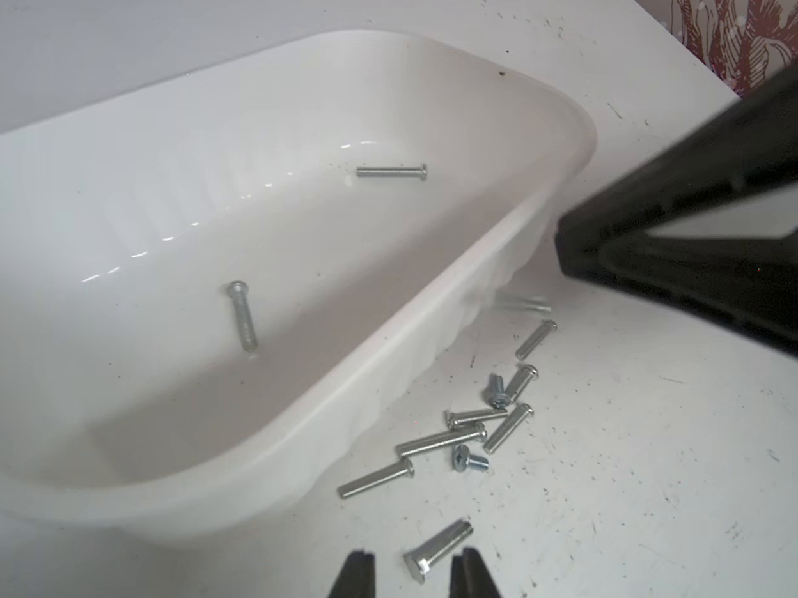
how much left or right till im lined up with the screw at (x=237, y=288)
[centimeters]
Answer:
8.6 cm left
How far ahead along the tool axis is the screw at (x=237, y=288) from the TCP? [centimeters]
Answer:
12.9 cm
